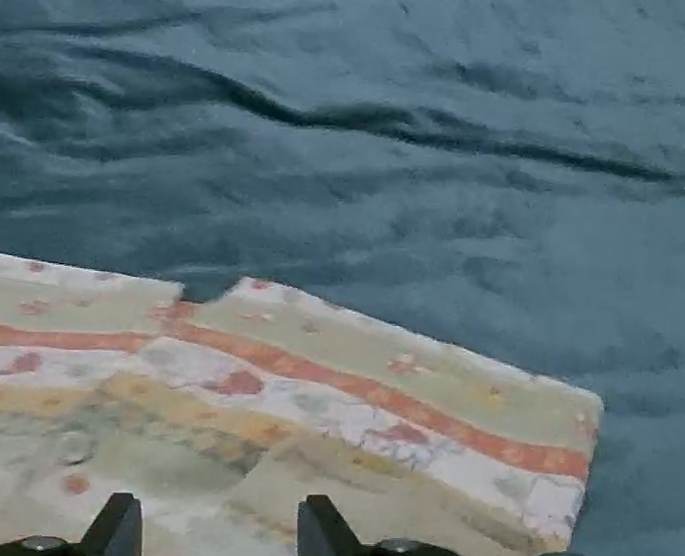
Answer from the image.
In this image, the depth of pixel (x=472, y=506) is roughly 23.3 cm.
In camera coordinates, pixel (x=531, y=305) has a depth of 33.7 cm.
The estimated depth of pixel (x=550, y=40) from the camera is 63.3 cm.
